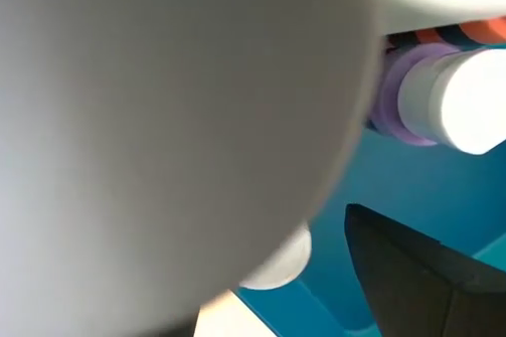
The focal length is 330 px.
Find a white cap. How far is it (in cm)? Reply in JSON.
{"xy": [467, 102], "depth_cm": 8.1}
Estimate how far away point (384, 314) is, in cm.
8.2
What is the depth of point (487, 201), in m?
0.211
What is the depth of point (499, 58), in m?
0.079
